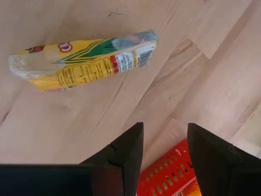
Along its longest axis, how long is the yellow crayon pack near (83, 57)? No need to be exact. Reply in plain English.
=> Based on the photo, the length of the yellow crayon pack near (83, 57) is estimated at 9 centimetres.
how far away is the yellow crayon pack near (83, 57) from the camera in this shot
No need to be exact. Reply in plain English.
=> Seen from the camera, the yellow crayon pack near (83, 57) lies at a depth of 12 centimetres.
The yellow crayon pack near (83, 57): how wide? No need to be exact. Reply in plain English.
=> Width-wise, the yellow crayon pack near (83, 57) comes in at 3 centimetres.
